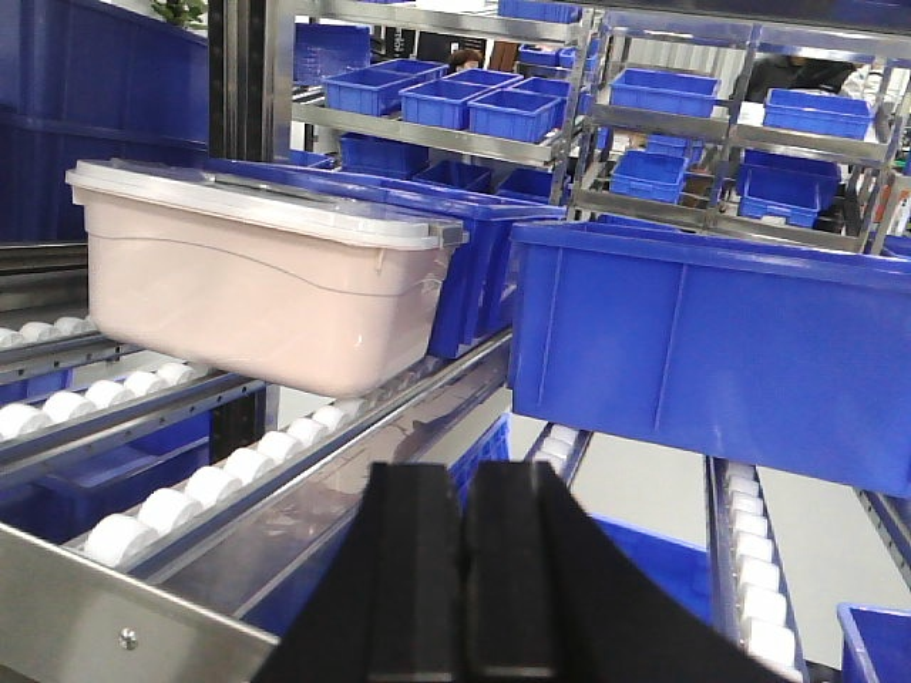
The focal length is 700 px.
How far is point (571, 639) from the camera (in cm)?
7.7
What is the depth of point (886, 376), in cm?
53.1
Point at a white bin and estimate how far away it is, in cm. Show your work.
Position in the image: (264, 292)
Endpoints: (88, 250), (435, 315)
Size in the image = √((435 − 88)² + (315 − 250)²) = 353 px
Actual size ≈ 30.1 cm
Depth = focal length × actual size ÷ size in the image = 700 × 30.1 ÷ 353 = 59.7 cm
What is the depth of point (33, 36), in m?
0.760
